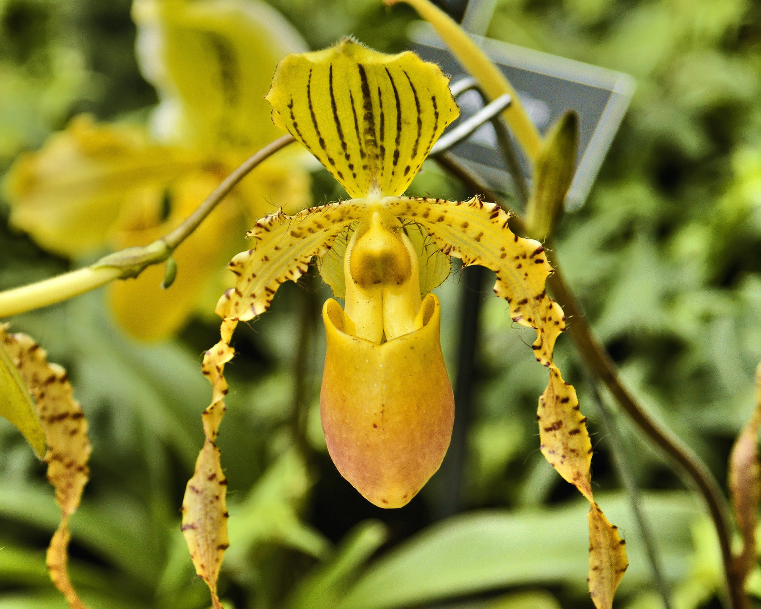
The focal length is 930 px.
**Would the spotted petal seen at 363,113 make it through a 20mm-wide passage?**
No.

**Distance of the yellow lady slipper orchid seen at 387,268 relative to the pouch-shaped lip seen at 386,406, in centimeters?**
3.3cm.

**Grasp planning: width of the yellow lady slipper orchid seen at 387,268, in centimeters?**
8.7cm.

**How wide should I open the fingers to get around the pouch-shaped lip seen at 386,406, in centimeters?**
2.7cm.

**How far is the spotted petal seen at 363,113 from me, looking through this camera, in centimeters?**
18.1cm.

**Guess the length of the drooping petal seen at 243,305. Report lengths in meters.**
0.079m.

